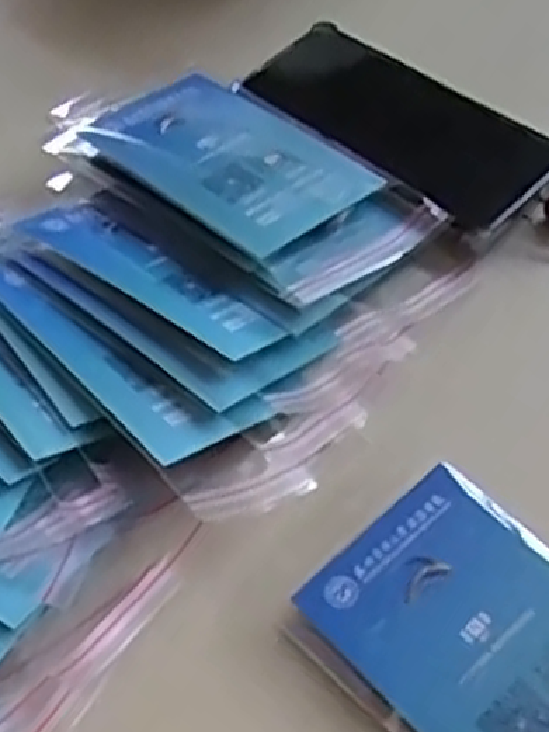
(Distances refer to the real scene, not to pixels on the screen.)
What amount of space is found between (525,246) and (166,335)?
0.171 m

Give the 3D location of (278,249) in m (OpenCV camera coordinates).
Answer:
(0.002, -0.050, 0.449)

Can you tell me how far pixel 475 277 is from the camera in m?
0.461

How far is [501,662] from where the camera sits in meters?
0.363

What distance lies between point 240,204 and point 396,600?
187mm

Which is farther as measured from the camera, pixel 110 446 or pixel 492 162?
pixel 492 162

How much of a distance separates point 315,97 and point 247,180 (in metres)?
0.081

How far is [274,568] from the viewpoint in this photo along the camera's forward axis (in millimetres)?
409

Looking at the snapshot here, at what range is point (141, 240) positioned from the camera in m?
0.475

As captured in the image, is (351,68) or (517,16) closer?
(351,68)

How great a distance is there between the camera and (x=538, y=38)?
76.7cm

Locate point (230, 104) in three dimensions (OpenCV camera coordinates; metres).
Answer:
(-0.022, -0.131, 0.524)

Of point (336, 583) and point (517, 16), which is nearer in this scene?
point (336, 583)

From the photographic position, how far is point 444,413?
0.447 metres

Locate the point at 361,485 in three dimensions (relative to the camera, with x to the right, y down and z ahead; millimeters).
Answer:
(36, 49, 430)

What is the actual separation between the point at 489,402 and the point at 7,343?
20.3cm

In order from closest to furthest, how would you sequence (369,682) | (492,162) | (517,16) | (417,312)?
(369,682) → (417,312) → (492,162) → (517,16)

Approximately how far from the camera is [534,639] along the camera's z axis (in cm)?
36.7

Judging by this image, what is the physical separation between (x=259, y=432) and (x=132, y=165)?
154mm

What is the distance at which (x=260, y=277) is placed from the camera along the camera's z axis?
1.463 ft

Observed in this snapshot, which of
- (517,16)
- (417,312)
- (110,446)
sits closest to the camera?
(110,446)

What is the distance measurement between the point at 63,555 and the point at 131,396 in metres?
0.068

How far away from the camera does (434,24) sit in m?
0.776
